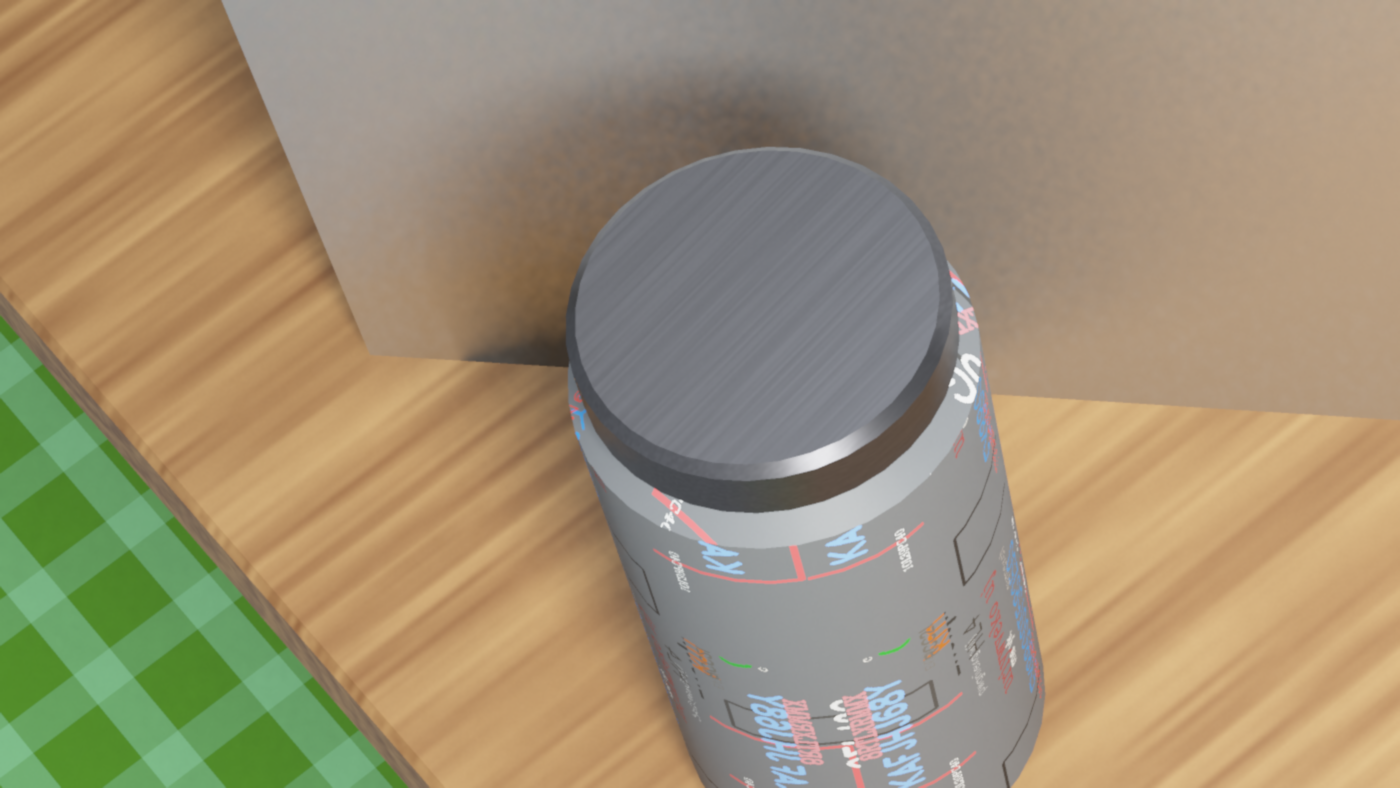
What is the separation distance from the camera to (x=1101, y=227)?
84.9 centimetres

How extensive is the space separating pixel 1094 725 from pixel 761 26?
0.158m

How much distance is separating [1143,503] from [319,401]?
174 millimetres

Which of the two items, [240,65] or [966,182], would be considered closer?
[966,182]

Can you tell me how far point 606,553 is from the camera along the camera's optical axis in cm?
90.5

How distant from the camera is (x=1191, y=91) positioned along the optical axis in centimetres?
80.4

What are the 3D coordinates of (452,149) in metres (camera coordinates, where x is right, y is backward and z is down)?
(-0.048, -0.862, -0.047)

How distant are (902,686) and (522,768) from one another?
113 mm

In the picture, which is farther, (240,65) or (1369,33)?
(240,65)

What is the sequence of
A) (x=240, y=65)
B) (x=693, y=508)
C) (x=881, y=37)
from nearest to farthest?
1. (x=693, y=508)
2. (x=881, y=37)
3. (x=240, y=65)

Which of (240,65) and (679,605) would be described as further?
(240,65)

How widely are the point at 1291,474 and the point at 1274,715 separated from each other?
5.3 cm

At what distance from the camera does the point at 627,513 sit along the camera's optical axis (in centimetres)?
76.0

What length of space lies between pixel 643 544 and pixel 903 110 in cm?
10.8

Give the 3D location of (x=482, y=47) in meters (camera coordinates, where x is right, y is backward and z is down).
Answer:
(-0.040, -0.829, -0.064)

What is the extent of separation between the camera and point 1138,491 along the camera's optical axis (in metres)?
0.894

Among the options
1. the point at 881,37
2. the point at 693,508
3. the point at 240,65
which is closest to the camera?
the point at 693,508

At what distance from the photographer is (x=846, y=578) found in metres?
0.760

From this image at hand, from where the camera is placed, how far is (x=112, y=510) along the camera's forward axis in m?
1.942

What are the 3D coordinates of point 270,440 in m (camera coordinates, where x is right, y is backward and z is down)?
(-0.089, -0.932, 0.010)

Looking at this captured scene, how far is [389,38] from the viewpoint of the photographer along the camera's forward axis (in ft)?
2.729

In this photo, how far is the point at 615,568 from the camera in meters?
0.903

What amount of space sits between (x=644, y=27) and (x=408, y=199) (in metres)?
0.086
